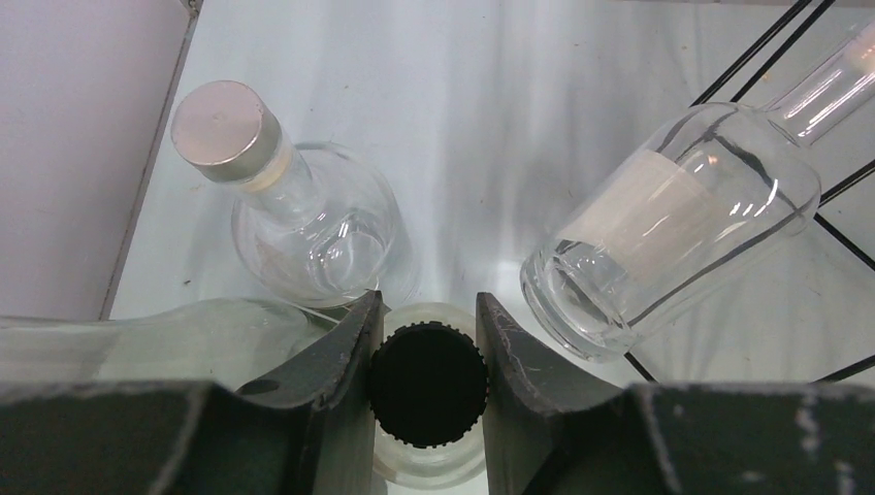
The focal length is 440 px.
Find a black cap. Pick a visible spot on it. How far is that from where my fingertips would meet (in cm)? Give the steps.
Where the fingertips would meet: pixel (433, 301), depth: about 14.9 cm
Black cap: pixel (429, 376), depth: about 10.5 cm
Forward = object depth - fingertip depth = 10.5 - 14.9 = -4.4 cm
Right of the fingertips: about 0.0 cm
Down from the fingertips: about 1.3 cm
Straight-line distance = sqrt(forward^2 + right^2 + down^2) = sqrt((-4.4)^2 + 0.0^2 + 1.3^2) = 4.6 cm
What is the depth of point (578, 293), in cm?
29.1
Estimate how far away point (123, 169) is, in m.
0.434
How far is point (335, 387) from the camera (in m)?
0.078
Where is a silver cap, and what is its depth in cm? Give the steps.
Position in the image: (226, 131)
Edges: (189, 95), (262, 168)
Size in the image = sqrt((262 - 189)^2 + (168 - 95)^2) = 103 px
Actual size: about 3.5 cm
Depth = focal length * actual size / size in the image = 440 * 3.5 / 103 = 15.0 cm
